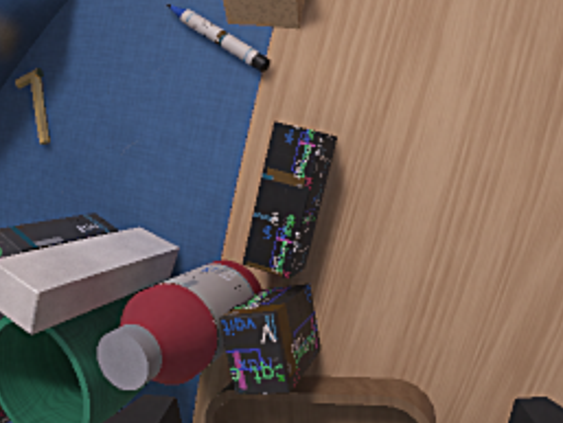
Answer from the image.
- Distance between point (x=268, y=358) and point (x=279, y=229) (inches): 3
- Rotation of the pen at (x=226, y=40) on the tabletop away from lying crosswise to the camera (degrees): 35
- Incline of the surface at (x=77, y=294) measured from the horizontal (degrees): 90
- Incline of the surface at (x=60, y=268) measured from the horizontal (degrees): 90
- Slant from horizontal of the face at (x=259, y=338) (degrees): 0
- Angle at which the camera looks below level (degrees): 71
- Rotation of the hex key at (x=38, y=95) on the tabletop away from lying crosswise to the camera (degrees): 77
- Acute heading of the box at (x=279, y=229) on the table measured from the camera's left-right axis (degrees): 76
